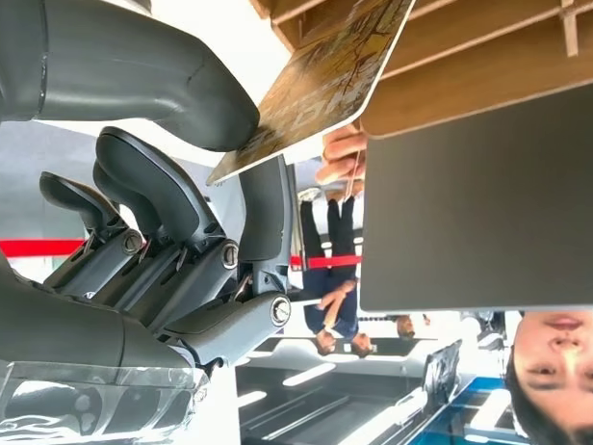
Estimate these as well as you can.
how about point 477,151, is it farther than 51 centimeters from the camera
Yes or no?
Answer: No.
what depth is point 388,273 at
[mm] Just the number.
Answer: 272
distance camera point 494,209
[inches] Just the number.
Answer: 9.9
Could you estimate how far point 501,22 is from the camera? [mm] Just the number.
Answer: 179
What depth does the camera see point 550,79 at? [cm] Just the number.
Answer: 19.3
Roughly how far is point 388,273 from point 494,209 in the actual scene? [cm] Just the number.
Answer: 7.1
